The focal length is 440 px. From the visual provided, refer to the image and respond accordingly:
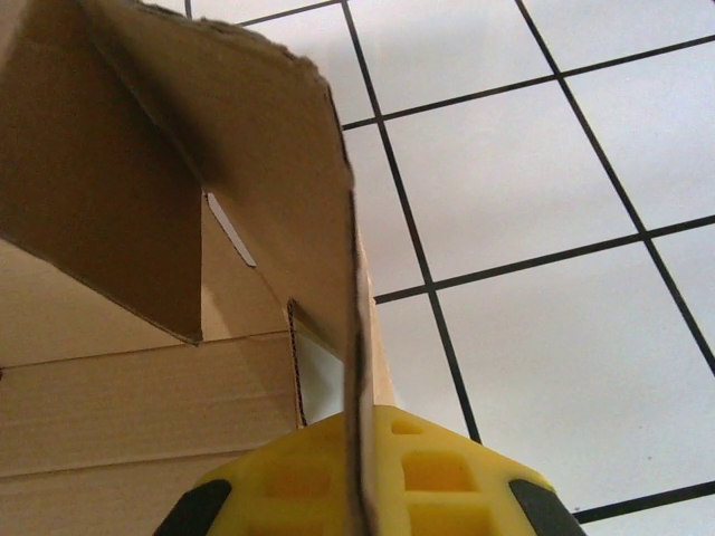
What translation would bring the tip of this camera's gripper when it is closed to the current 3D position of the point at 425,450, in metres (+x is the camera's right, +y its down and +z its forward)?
(0.009, -0.005, -0.021)

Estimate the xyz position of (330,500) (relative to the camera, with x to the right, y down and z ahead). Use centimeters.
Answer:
(-0.4, 3.1, 5.9)

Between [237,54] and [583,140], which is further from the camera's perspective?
[583,140]

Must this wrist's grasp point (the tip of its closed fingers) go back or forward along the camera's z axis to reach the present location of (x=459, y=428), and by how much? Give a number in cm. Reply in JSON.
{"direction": "forward", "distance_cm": 8.3}

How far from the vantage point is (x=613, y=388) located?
175mm

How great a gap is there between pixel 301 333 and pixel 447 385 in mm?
66

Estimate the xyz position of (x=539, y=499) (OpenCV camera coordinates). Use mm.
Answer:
(24, 30, 57)

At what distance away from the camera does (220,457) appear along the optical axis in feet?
0.594

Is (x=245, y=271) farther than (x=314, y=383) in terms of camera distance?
Yes

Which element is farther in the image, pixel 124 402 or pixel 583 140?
pixel 583 140

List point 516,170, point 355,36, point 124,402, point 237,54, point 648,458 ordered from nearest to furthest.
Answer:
point 237,54, point 648,458, point 124,402, point 516,170, point 355,36

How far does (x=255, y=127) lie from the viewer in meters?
0.074

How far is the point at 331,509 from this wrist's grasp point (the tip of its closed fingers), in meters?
0.037

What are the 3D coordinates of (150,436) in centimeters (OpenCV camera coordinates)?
(-8.8, 7.0, 18.7)

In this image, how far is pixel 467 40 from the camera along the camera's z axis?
253mm

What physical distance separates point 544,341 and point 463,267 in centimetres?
4.7

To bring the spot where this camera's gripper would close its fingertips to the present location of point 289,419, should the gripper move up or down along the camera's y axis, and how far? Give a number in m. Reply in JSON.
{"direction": "down", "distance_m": 0.027}

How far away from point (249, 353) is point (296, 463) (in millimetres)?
131

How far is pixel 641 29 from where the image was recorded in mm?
243

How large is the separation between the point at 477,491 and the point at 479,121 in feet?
0.680

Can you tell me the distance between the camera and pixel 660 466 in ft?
0.537

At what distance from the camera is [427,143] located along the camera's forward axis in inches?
9.01

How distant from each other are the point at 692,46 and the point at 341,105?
0.191 meters

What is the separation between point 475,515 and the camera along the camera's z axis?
56 millimetres

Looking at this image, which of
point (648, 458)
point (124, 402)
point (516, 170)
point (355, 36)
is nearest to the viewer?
point (648, 458)

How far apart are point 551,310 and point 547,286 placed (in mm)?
11

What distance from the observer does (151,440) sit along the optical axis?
186mm
